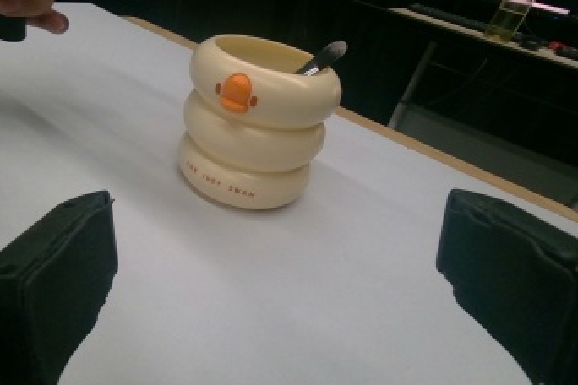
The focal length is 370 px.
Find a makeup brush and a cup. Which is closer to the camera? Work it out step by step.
Makeup brush: pixel (332, 53), depth ≈ 24.5 cm
Cup: pixel (259, 108), depth ≈ 21.1 cm
Compare the depths: 21.1 < 24.5
Closer: cup
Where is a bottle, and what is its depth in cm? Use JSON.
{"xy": [512, 9], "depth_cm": 109.0}
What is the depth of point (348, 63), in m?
1.689
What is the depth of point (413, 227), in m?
0.294
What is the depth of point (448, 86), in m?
1.549
